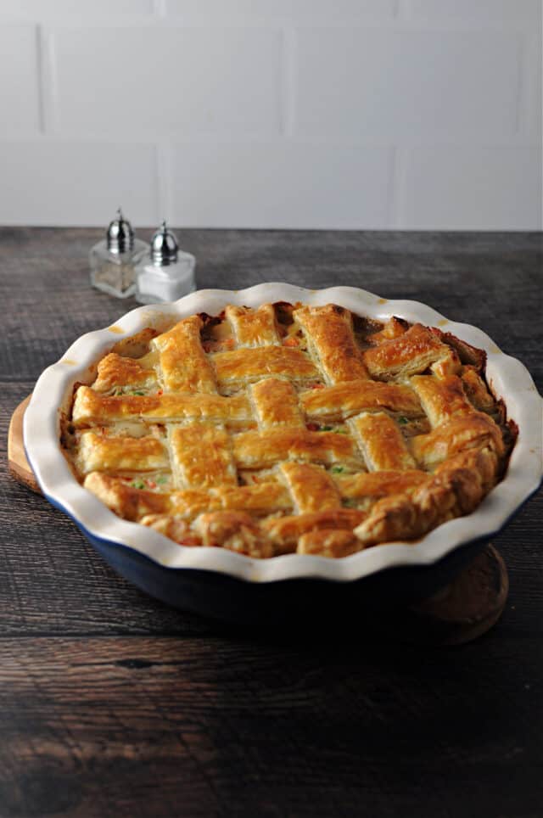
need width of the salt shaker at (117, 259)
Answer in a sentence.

That'd be about 3.8 cm.

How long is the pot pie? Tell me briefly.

around 23.4 cm

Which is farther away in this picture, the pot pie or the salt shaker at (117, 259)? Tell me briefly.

The salt shaker, I'd say.

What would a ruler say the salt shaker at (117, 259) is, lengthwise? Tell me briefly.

around 6.6 cm

